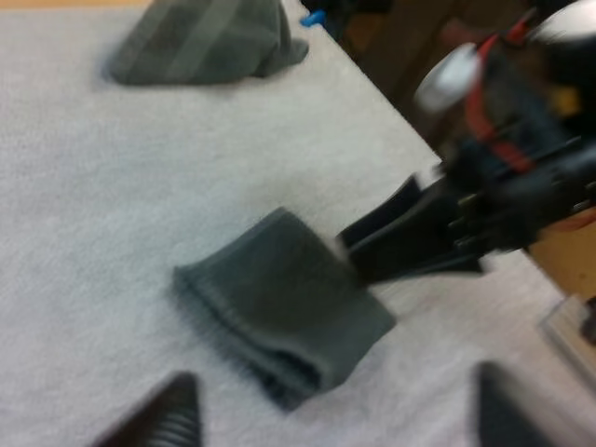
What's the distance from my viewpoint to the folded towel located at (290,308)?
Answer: 17.4 in
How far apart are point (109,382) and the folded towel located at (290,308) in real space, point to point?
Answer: 5.6 in
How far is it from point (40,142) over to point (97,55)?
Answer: 5.1 in
